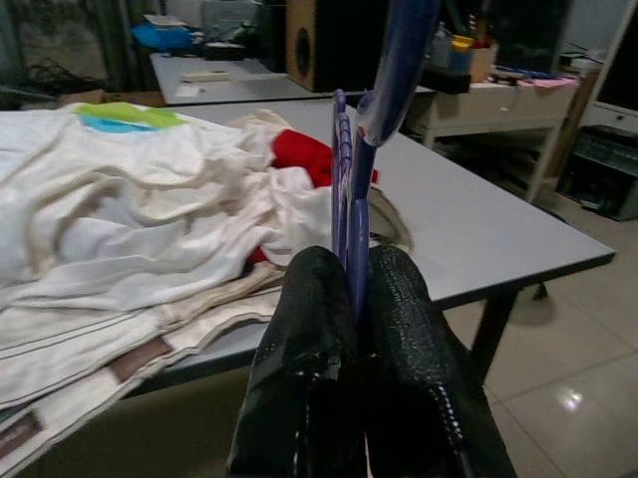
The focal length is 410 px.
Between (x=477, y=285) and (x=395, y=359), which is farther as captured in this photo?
(x=477, y=285)

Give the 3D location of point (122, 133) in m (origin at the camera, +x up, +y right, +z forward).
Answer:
(0.110, -0.207, 0.427)

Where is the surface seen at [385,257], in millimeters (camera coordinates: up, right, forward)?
(-4, 13, 83)

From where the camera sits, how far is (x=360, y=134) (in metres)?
0.07

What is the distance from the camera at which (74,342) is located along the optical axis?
270 mm

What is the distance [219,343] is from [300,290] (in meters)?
0.24

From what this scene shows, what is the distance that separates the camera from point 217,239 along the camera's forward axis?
12.95 inches

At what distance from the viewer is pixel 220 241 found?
0.33 metres

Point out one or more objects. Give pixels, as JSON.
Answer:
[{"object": "hanger", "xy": [352, 200]}]

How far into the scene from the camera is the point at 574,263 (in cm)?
42.8

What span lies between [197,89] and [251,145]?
2.225ft

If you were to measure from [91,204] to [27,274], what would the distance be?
65 millimetres

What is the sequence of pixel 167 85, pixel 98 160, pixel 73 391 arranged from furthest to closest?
pixel 167 85 → pixel 98 160 → pixel 73 391

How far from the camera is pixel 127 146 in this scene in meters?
0.38

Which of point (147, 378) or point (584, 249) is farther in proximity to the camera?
point (584, 249)

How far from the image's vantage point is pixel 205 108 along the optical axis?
0.86 metres

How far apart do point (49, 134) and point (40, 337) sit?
0.21m

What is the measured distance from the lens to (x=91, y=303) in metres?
0.29
